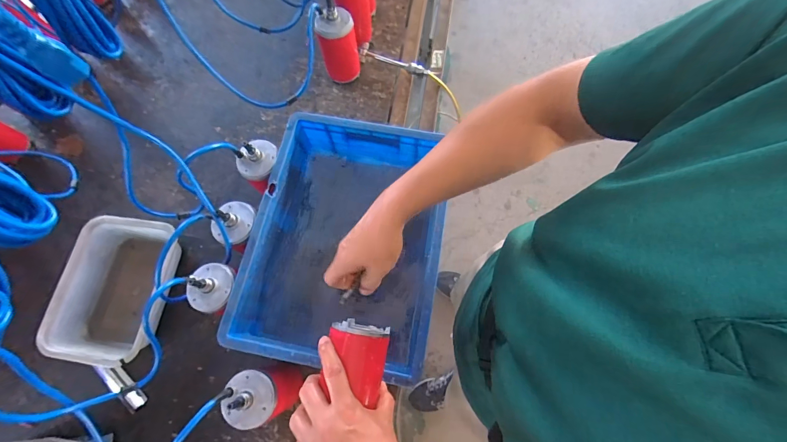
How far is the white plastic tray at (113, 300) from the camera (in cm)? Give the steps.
Edge pixels: (118, 217), (86, 365)
Physical size: about 28.4 cm
Size in pixels = sqrt((118 - 86)^2 + (365 - 217)^2) = 151 px
Focal length: about 340 px
Distance = focal length * physical size / size in pixels = 340 * 28.4 / 151 = 63.9 cm
